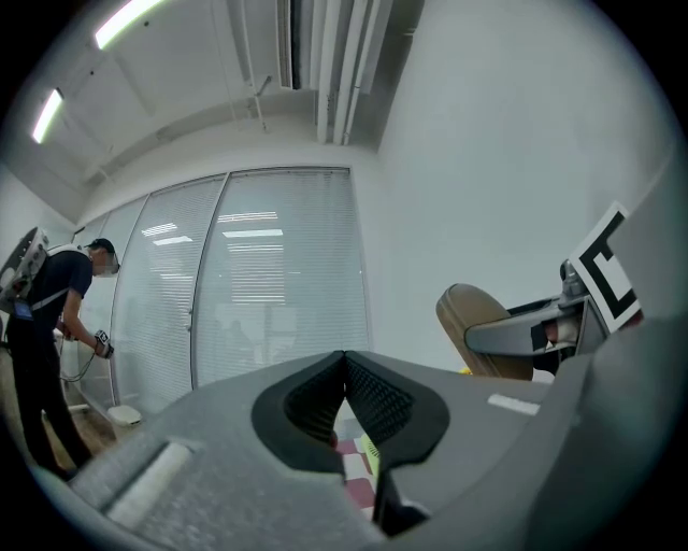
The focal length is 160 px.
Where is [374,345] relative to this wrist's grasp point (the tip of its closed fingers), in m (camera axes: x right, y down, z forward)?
(0.160, 0.340, 0.725)

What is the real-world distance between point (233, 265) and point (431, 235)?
3.689ft

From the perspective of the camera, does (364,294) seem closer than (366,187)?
Yes

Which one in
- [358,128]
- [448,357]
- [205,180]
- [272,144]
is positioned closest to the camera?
[448,357]

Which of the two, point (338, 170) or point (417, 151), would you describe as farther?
point (338, 170)

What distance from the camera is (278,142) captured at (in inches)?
49.56

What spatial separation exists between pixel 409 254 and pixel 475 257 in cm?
44.4

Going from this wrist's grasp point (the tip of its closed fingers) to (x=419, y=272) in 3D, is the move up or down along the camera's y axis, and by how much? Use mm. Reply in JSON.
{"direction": "up", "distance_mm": 60}

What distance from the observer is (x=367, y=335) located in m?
0.869

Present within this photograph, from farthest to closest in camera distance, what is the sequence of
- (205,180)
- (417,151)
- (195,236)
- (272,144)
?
(272,144)
(205,180)
(195,236)
(417,151)

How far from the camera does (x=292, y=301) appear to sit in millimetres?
878

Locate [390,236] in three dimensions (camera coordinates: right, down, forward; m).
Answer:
(0.316, -0.257, 1.057)

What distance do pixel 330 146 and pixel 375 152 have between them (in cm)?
44.1

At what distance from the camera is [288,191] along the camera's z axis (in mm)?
1106

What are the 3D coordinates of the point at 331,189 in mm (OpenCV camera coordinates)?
(-94, -643, 1153)

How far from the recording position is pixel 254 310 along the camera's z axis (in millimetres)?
836

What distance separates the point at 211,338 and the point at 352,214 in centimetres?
119.9

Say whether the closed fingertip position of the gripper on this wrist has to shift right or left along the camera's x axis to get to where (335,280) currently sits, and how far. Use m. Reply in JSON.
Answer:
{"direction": "left", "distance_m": 0.055}

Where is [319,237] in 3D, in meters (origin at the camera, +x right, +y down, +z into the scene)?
(-0.155, -0.237, 1.017)

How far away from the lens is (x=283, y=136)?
1300 millimetres

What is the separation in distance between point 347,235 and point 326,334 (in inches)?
24.73

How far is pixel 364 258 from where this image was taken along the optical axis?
3.227 ft

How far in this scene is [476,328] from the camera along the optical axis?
128mm

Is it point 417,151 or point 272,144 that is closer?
point 417,151

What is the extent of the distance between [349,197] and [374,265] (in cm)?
56.8

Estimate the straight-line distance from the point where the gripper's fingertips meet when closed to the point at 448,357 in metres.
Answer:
0.687

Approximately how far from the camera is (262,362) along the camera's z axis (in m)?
0.759
